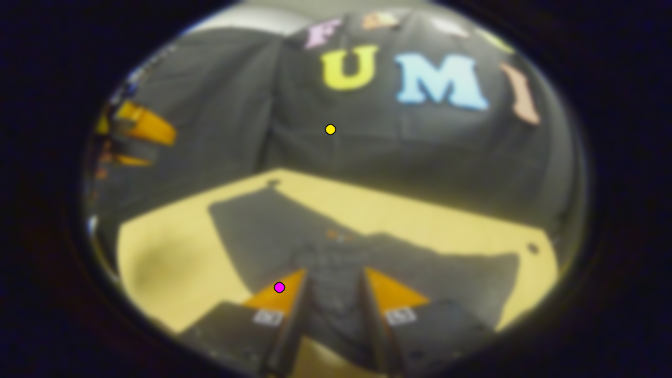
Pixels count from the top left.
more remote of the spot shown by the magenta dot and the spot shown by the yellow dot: the spot shown by the yellow dot
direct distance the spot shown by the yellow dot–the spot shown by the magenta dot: 0.773 m
